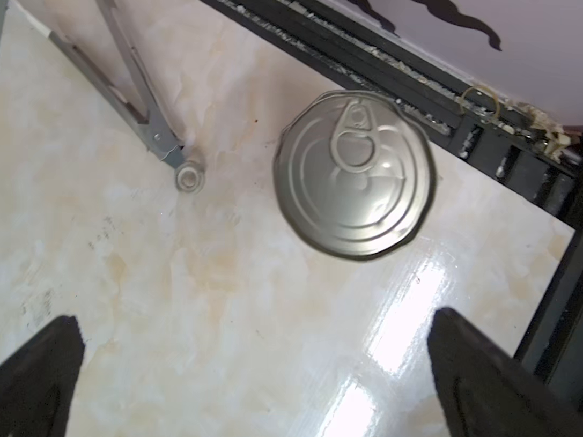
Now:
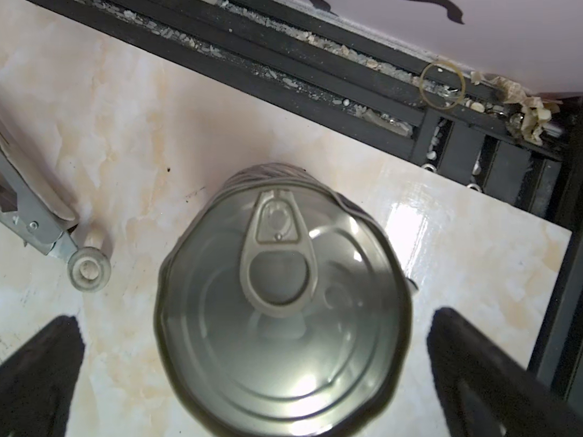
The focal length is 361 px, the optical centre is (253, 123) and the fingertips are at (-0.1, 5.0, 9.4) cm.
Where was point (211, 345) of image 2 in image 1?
[305, 186]
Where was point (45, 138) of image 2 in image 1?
[170, 82]
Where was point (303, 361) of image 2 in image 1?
[364, 204]
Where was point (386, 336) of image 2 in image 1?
[418, 199]
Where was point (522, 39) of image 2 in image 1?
[549, 69]
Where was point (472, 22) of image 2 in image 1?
[509, 50]
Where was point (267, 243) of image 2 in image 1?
[350, 128]
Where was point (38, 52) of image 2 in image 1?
[176, 21]
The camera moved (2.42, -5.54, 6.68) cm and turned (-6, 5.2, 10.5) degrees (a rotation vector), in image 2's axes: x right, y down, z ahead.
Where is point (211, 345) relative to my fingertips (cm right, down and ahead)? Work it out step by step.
In image 1: (305, 186)
Lens distortion: small
With the camera's turn undone = (305, 186) rotated by (6, -5.2, -10.5) degrees = (279, 140)
Shift in y = 140 - 345 = -205 px
Pixels from centre = 140 - 123 = 17 px
Depth = (focal length × move down - pixels from centre × move ahead) / shift = (361 × (-5.54) - 17 × 6.68) / (-205) = (-1999.94 - 113.56) / (-205) = -2113.5 / (-205) = 10.3 cm
Right of the camera ≈ -1.2 cm
Down from the camera ≈ 5.9 cm
From the fingertips = (right, down, depth) - fingertips = (-1.2, 5.9, 10.3) - (-0.1, 5.0, 9.4) = (-1.1, 0.9, 0.9) cm
If I closed now, would that point be between the fingertips? maybe
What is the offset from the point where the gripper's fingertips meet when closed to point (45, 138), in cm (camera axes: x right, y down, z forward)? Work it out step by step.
In image 1: (170, 82)
Lens distortion: small
With the camera's turn undone = (170, 82) rotated by (6, -5.2, -10.5) degrees = (123, 61)
Shift in x = 123 - 45 = 78 px
Pixels from centre = 123 - 253 = -130 px
Depth = (focal length × move right - pixels from centre × move ahead) / shift = (361 × 2.42 - (-130) × 6.68) / 78 = (873.62 - (-868.4)) / 78 = 1742.02 / 78 = 22.3 cm
Right of the camera = (x - centre x) × depth / focal length = (45 - 253) × 22.3 / 361 = -12.8 cm
Down from the camera = (y - centre y) × depth / focal length = (138 - 123) × 22.3 / 361 = 0.9 cm
From the fingertips = (right, down, depth) - fingertips = (-12.8, 0.9, 22.3) - (-0.1, 5.0, 9.4) = (-12.7, -4.1, 12.9) cm
If I closed now, would that point be between the fingertips? no
